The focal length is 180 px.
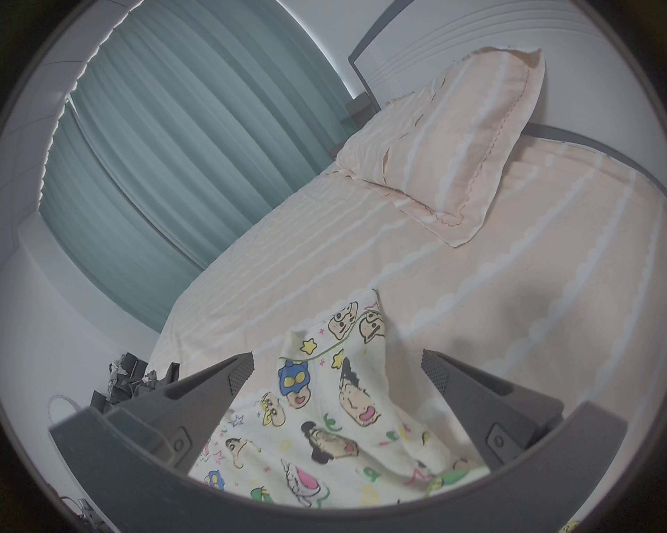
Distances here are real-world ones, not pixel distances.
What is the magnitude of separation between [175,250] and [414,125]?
1.811 meters

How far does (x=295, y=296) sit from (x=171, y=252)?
164.9cm

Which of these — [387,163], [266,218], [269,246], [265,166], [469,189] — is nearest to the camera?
[469,189]

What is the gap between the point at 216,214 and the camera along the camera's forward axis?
1.184 m

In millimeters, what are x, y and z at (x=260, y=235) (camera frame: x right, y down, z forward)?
(-320, -139, 756)

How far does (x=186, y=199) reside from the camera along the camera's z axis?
41.86 inches

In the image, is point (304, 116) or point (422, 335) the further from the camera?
point (304, 116)

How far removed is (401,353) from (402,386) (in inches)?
1.22

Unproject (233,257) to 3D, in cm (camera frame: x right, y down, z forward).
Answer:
(-48.9, -4.5, 81.1)

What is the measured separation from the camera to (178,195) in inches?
40.57

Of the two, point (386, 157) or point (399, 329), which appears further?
point (386, 157)

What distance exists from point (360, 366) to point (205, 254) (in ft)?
5.358

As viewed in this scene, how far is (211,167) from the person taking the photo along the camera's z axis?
100.0 cm

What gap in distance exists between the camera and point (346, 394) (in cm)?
13.7

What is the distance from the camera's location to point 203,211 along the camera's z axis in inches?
45.10

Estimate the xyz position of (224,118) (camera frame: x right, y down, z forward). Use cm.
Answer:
(-70.2, -96.3, 84.3)

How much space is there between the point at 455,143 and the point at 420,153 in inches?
2.24

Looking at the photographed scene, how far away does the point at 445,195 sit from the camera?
0.214m

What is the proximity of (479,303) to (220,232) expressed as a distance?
1553mm

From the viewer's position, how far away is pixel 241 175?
1086mm

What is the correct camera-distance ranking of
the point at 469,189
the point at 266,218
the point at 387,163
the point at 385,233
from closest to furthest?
the point at 469,189 < the point at 385,233 < the point at 387,163 < the point at 266,218

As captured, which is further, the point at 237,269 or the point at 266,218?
the point at 266,218

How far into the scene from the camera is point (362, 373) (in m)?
0.136
